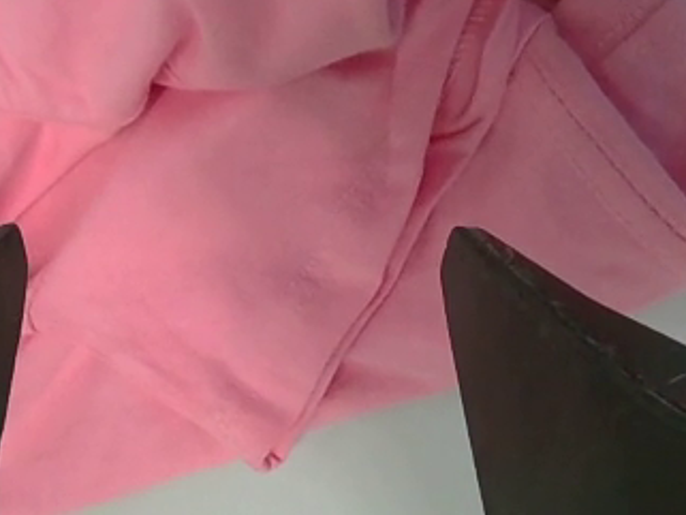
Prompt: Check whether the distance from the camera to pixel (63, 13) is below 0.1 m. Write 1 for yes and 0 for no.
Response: 0

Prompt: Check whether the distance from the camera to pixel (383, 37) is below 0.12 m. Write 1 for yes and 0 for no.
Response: 0

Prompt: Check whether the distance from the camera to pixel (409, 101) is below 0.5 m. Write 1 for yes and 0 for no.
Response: 1

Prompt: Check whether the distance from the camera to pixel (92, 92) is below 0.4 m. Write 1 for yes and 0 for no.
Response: 1

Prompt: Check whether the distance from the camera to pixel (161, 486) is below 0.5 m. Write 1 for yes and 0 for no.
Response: 1

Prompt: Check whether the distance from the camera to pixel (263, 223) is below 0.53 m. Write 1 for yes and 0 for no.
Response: 1

